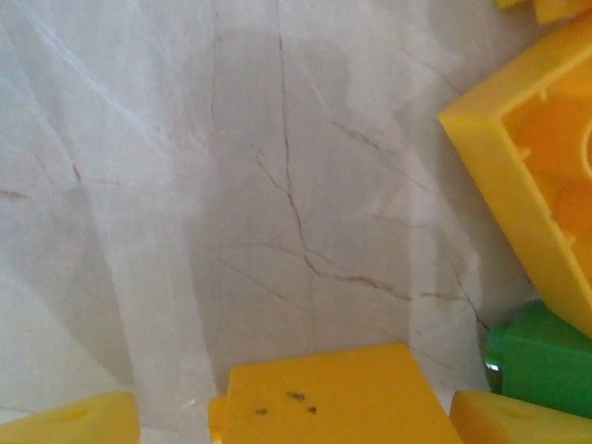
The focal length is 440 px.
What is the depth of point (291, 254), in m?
0.088
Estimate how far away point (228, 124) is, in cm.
7.9
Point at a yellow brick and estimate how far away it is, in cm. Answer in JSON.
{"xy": [342, 432], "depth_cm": 7.2}
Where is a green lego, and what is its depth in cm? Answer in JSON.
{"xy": [543, 362], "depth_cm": 8.0}
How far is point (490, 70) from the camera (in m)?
0.079
